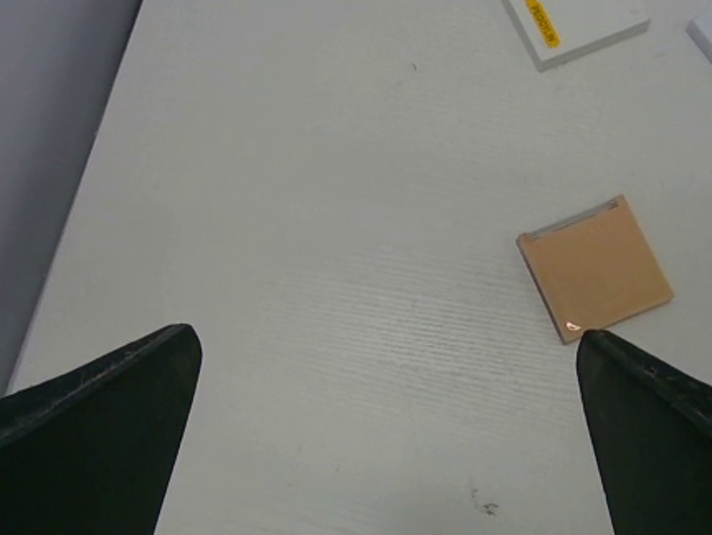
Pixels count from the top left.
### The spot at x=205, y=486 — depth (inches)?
Maybe 14.3 in.

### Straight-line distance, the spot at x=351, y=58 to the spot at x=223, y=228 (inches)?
That's roughly 5.4 in.

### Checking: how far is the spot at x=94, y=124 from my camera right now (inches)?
I'd say 17.7 in.

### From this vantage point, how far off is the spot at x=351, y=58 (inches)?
About 16.4 in from the camera.

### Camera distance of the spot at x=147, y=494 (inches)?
It's 5.0 in away.

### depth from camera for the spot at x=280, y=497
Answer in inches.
The spot at x=280, y=497 sits about 14.0 in away.

